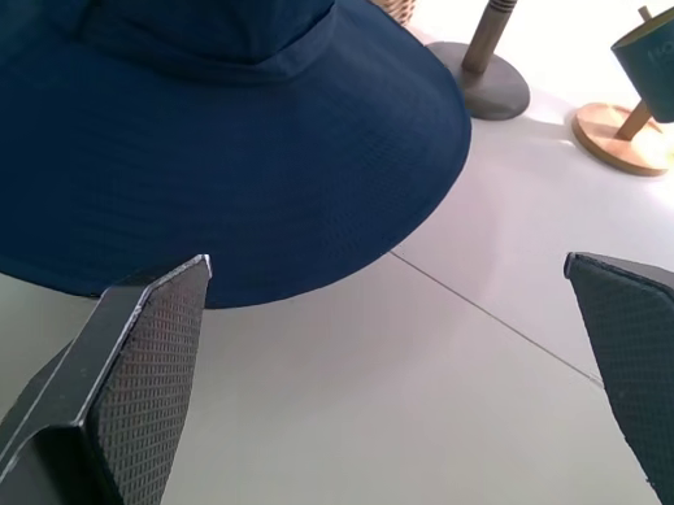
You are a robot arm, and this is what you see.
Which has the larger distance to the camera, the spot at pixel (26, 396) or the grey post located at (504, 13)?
grey post located at (504, 13)

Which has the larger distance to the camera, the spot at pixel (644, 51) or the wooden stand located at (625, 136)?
wooden stand located at (625, 136)

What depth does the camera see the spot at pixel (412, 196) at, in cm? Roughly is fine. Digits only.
21

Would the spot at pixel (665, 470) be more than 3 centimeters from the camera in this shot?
Yes.

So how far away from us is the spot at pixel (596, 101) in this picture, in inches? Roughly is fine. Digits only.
20

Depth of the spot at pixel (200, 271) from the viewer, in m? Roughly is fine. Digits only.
0.10

